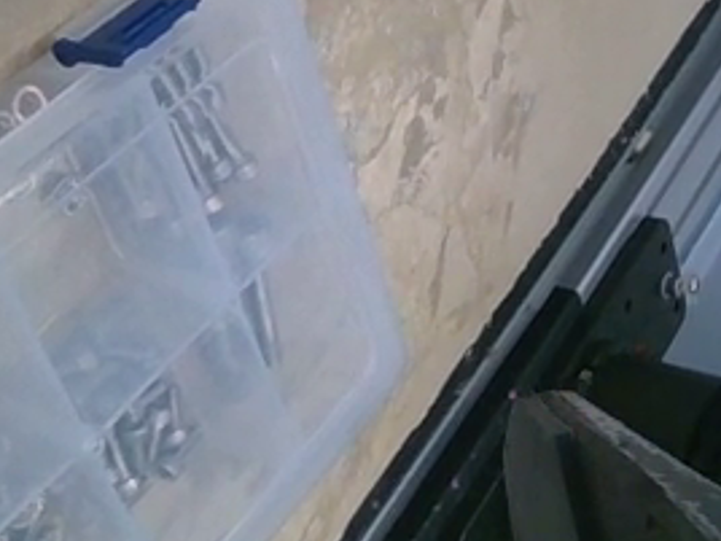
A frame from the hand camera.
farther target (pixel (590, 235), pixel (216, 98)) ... pixel (590, 235)
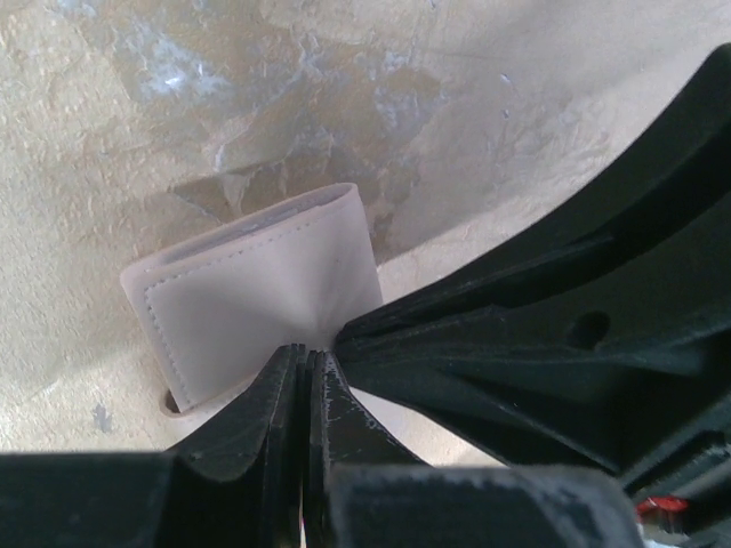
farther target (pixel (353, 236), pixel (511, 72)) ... pixel (511, 72)
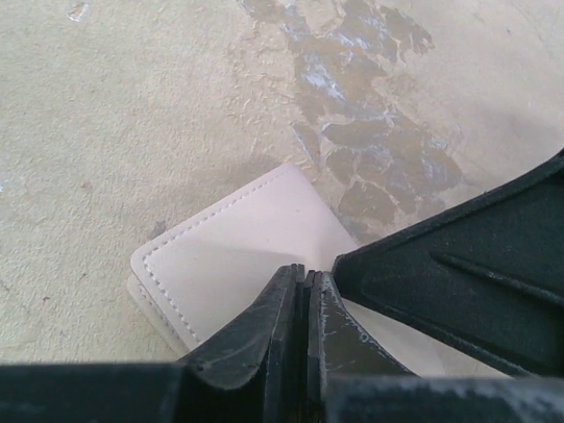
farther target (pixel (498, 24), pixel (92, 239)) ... pixel (498, 24)
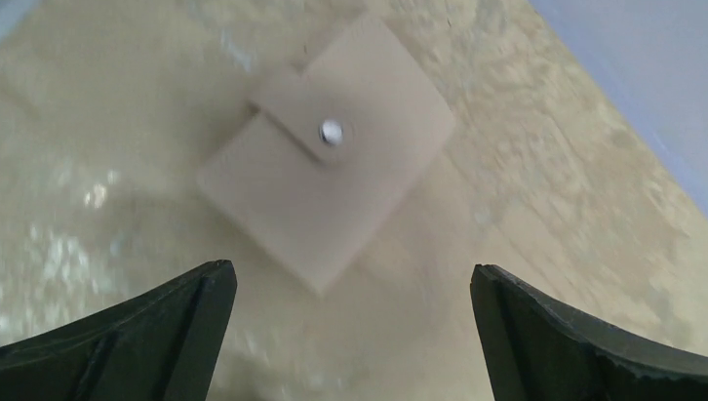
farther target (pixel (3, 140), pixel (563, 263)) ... pixel (563, 263)
